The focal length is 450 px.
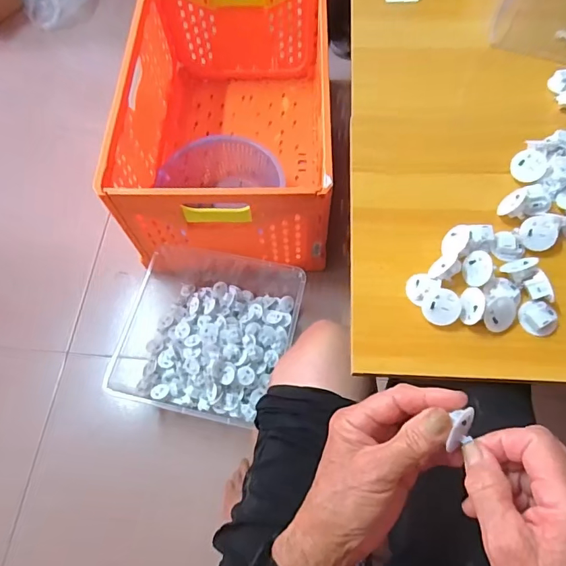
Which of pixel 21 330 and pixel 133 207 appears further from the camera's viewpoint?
pixel 21 330

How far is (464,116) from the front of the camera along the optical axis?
1.706 feet

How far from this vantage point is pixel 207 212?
0.780 metres

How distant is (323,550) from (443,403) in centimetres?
12.4

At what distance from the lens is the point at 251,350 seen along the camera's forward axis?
86.2 cm

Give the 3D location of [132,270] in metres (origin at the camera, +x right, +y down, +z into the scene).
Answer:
(-0.354, -0.030, 1.058)

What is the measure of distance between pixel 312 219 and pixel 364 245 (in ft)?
1.160

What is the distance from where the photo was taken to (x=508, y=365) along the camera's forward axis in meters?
0.394

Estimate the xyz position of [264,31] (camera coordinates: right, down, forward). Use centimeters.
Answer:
(-4.6, -62.6, 110.2)

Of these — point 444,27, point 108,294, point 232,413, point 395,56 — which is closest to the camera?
point 395,56

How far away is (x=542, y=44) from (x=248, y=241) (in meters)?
0.552

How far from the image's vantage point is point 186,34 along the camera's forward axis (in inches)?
43.77

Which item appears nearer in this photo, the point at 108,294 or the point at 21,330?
the point at 108,294

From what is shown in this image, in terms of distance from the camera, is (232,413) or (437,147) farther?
(232,413)

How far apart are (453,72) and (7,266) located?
3.880 ft

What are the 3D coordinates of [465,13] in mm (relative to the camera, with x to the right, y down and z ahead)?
(293, -434, 709)

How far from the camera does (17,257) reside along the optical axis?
1226 mm

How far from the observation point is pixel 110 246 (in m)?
1.035

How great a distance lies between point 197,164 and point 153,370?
54.4cm

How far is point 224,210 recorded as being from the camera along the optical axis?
77.9cm

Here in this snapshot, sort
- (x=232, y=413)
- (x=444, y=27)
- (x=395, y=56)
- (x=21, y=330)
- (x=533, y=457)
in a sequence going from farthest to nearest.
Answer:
1. (x=21, y=330)
2. (x=232, y=413)
3. (x=444, y=27)
4. (x=395, y=56)
5. (x=533, y=457)

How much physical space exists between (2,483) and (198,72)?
1.237 metres

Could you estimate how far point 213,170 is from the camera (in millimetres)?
1102
